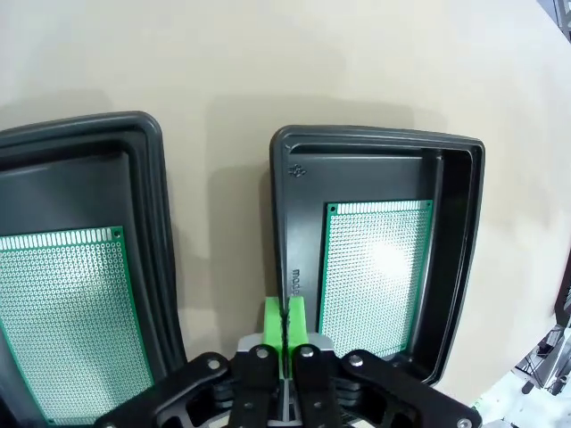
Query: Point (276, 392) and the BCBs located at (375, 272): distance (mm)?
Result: 110 millimetres
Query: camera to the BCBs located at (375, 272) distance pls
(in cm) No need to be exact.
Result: 18 centimetres
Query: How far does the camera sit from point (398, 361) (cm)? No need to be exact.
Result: 21 centimetres
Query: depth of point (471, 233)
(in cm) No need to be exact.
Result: 17 centimetres
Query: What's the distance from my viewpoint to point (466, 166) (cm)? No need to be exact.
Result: 17 centimetres
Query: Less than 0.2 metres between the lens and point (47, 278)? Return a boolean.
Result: True
